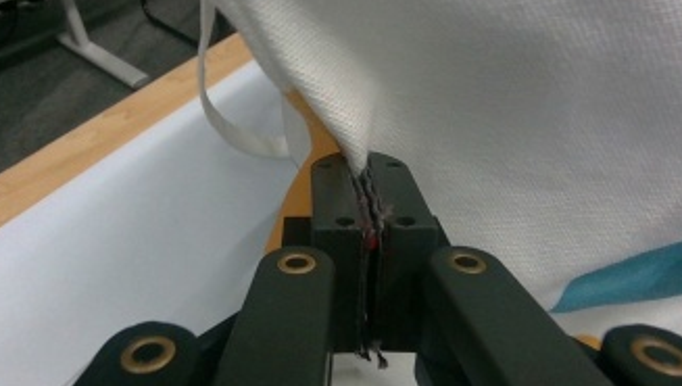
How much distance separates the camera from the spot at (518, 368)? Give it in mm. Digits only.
55

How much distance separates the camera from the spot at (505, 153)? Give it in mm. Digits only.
133

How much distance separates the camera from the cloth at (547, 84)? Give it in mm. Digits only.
111

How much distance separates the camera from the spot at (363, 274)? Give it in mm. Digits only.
86

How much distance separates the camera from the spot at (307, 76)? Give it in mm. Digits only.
101

